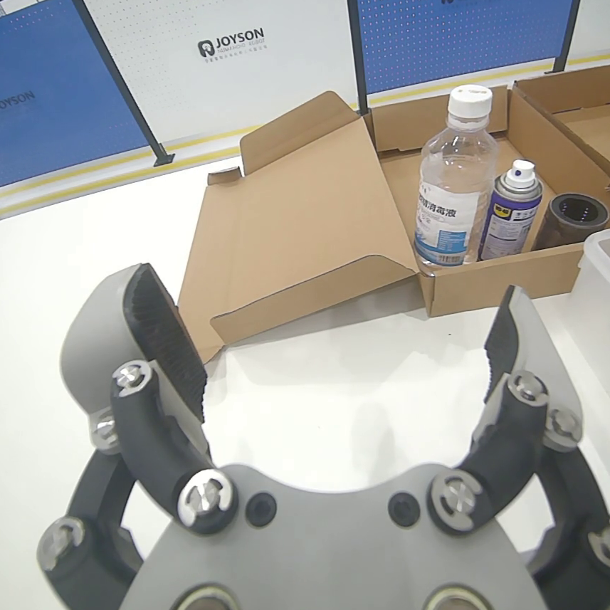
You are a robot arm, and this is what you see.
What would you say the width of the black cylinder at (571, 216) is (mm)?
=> 56
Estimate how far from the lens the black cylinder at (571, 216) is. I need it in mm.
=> 317
